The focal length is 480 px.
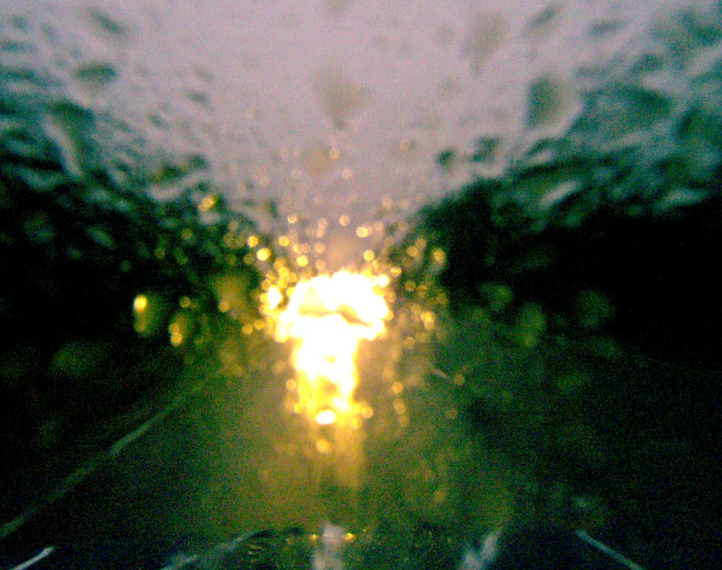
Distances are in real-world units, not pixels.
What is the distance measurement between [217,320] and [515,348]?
751 inches

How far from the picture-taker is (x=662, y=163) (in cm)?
2413

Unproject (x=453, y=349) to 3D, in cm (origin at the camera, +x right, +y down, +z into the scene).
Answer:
(221, 161, 1189)

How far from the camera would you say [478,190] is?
40451mm

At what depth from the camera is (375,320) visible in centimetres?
2154

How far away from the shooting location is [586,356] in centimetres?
1055

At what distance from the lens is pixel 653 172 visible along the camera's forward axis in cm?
2316

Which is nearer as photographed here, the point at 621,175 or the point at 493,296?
the point at 621,175

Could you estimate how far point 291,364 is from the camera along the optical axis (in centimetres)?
1003

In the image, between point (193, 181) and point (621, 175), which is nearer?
point (621, 175)

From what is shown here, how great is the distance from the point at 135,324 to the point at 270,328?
5.08 meters

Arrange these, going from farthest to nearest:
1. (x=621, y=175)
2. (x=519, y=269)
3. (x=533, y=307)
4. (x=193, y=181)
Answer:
(x=193, y=181)
(x=519, y=269)
(x=621, y=175)
(x=533, y=307)

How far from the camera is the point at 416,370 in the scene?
924 centimetres

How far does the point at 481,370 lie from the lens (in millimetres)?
9173

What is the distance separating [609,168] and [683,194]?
1169cm

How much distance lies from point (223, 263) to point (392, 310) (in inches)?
438

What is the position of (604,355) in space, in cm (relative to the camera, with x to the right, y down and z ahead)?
(518, 154, 1064)

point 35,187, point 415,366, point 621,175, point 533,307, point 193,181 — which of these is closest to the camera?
point 415,366

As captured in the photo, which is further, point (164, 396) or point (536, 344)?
point (536, 344)

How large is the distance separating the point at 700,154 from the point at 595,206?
33.0ft

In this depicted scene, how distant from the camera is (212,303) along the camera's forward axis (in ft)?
92.7

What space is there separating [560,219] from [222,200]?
5033 cm

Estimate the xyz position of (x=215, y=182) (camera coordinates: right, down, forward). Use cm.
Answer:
(-2106, -1457, 6774)
